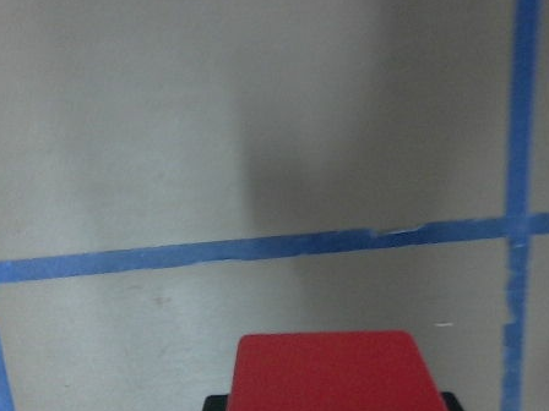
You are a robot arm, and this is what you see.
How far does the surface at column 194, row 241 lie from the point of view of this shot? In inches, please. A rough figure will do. 11 in
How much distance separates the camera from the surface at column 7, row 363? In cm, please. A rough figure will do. 28 cm
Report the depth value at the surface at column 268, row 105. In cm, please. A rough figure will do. 25 cm
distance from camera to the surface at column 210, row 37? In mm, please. 247 mm
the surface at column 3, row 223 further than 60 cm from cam no
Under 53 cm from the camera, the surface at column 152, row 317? yes
